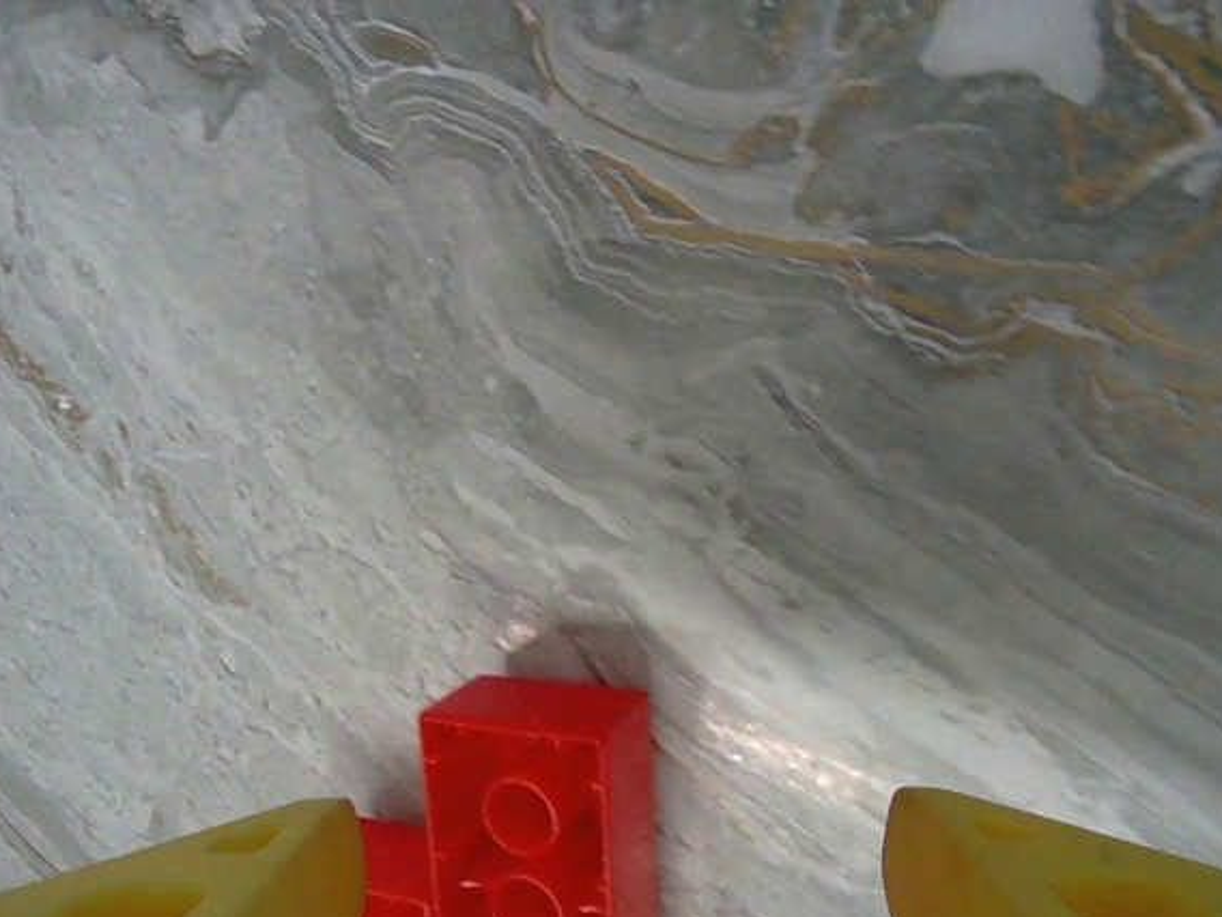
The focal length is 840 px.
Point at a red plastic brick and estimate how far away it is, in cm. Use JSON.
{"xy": [538, 765], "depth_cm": 12.5}
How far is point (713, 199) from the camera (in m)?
0.122
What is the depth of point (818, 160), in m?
0.116
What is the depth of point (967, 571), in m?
0.118
